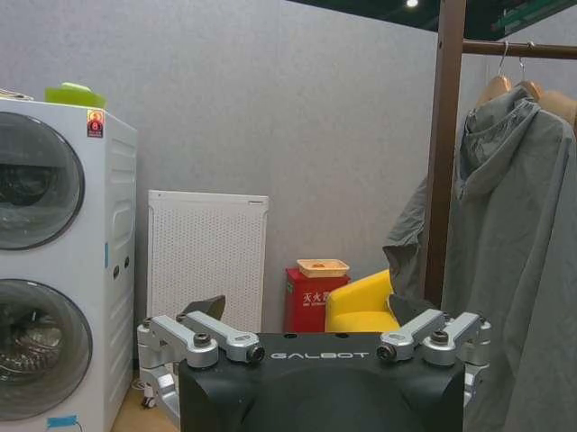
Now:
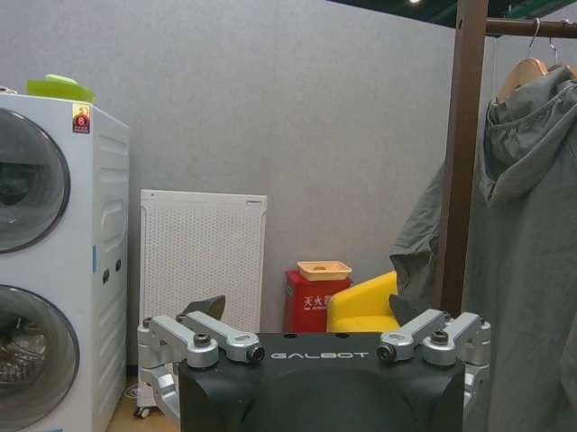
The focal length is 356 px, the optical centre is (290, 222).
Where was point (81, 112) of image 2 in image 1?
[95, 117]
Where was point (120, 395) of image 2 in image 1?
[128, 387]
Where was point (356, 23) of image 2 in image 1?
[353, 30]
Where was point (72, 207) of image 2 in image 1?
[86, 207]
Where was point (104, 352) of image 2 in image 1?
[114, 344]
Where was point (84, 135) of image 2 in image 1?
[97, 139]
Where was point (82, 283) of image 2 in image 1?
[95, 278]
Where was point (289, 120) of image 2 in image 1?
[289, 123]
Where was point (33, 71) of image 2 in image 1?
[46, 78]
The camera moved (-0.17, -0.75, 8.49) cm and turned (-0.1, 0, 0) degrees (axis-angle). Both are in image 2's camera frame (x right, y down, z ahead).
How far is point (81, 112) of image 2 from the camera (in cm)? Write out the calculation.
Match in image 1: (95, 117)
Lens distortion: small
With the camera's turn undone = (95, 117) rotated by (0.1, 0, 0) degrees = (95, 116)
Parallax in x = 95 − 81 = 14 px
Pixels from centre = 95 − 290 = -195 px
Depth = (focal length × move right − pixels from centre × move ahead) ÷ parallax = (356 × (-0.17) − (-195) × 8.49) ÷ 14 = (-60.52 − (-1655.55)) ÷ 14 = 1595.03 ÷ 14 = 113.9 cm
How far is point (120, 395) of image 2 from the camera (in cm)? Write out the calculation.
Match in image 1: (128, 387)
Lens distortion: small
With the camera's turn undone = (128, 387) rotated by (0.1, 0, 0) degrees = (128, 386)
Parallax in y = 386 − 395 = -9 px, too small to triangulate
Depth ≈ 169.7 cm
